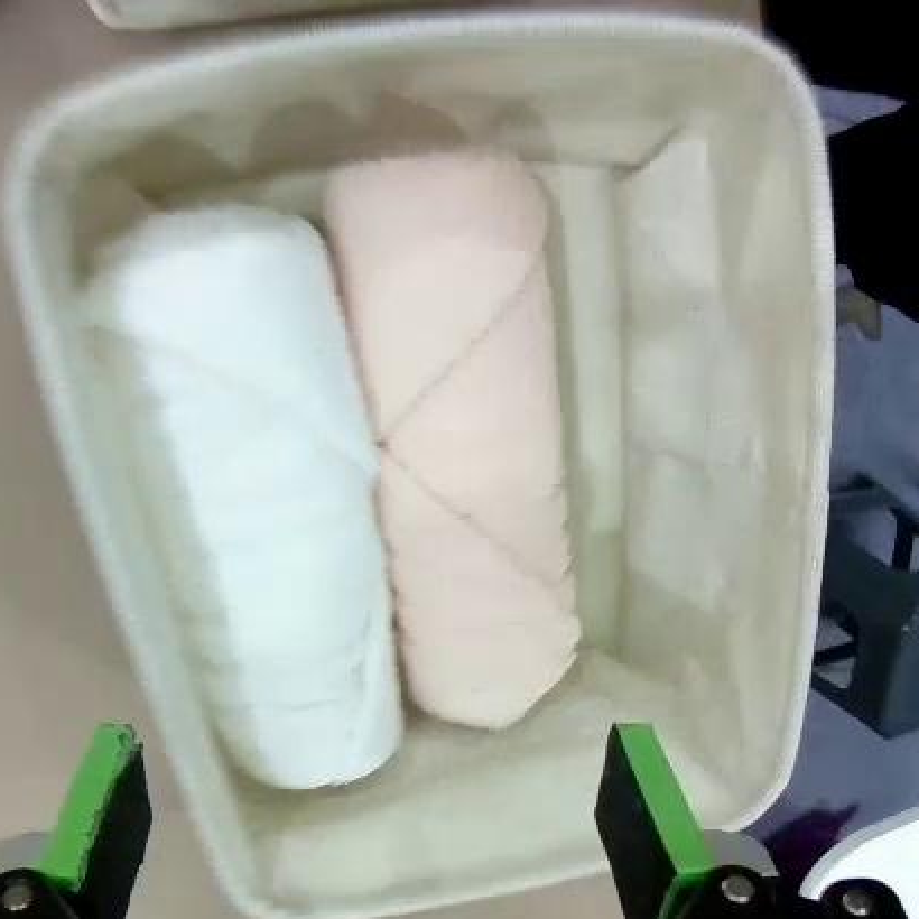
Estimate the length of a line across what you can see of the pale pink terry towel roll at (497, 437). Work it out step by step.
True span ≈ 6.5 cm
Opposite edges: (381, 450), (562, 431)
Apparent span = √((562 − 381)² + (450 − 431)²) = 182 px
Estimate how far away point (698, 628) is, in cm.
32.7
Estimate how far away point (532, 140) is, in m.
0.277
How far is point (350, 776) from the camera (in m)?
0.303
